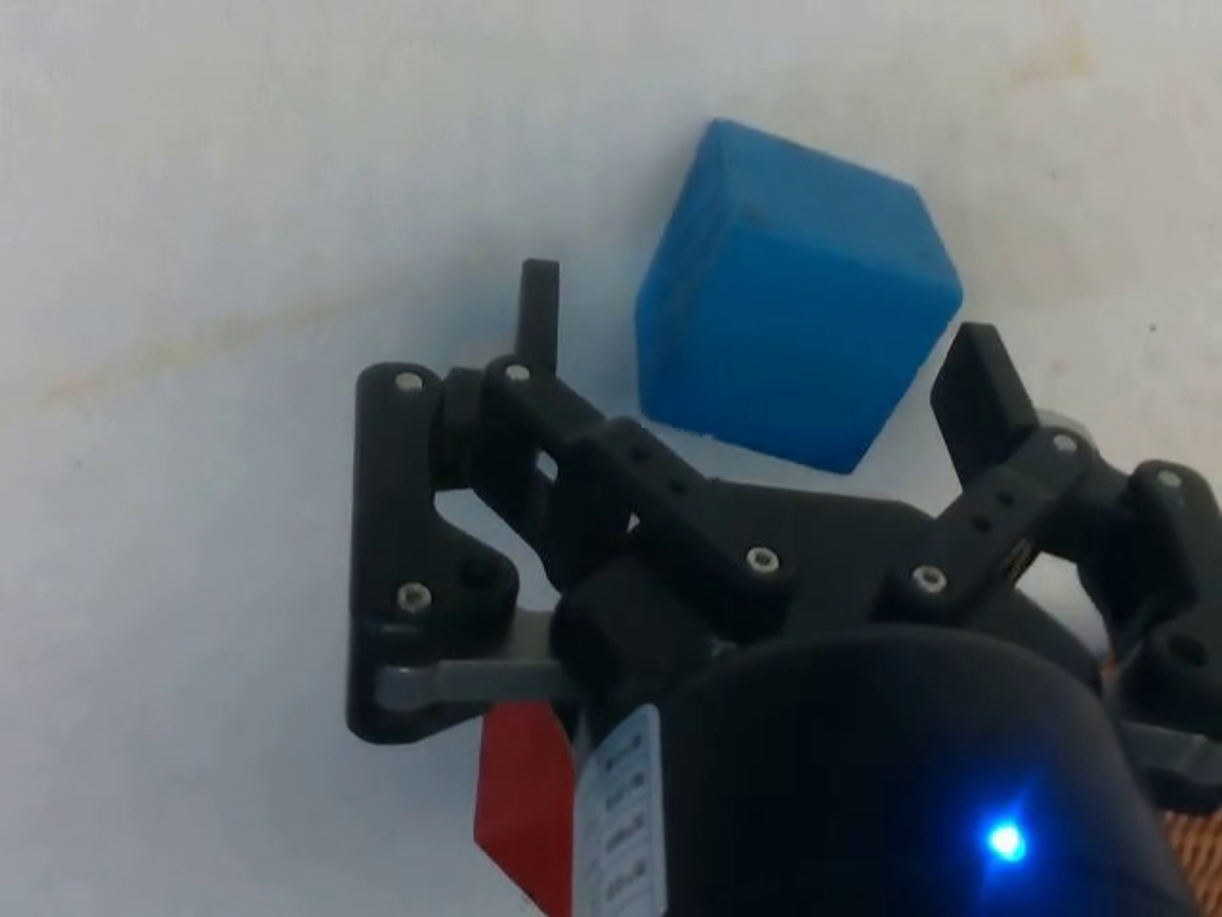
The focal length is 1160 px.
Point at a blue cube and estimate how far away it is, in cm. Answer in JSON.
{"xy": [799, 291], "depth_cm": 22.0}
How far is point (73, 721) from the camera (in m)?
0.367
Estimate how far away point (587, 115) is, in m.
0.252
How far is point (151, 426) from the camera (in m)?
0.300
